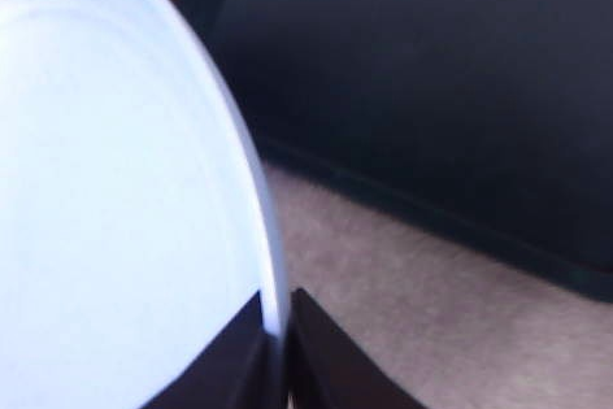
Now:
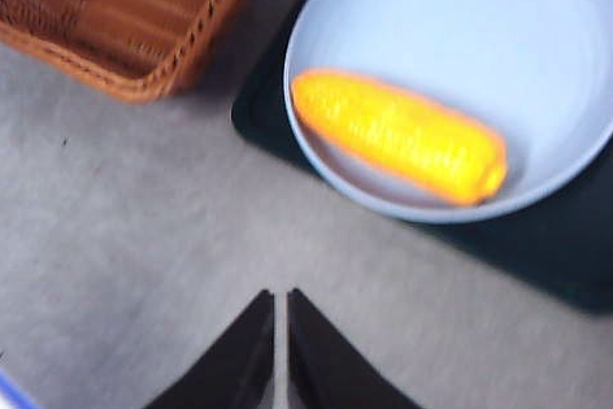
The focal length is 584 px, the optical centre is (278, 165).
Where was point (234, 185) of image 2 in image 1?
hidden
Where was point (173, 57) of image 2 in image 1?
hidden
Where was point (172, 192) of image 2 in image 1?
hidden
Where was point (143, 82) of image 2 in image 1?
hidden
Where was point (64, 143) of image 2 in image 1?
out of view
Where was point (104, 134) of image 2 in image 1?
hidden
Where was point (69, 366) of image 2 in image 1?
out of view
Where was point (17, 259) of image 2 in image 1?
out of view
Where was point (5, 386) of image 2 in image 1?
out of view
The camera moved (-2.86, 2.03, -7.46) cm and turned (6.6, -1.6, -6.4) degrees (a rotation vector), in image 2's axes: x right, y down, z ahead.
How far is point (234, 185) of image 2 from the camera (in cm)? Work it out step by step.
Match in image 1: hidden, so can't triangulate
Depth by eye ≈ 39.0 cm
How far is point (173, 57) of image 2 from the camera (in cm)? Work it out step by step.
Match in image 1: hidden, so can't triangulate
Depth by eye ≈ 36.5 cm
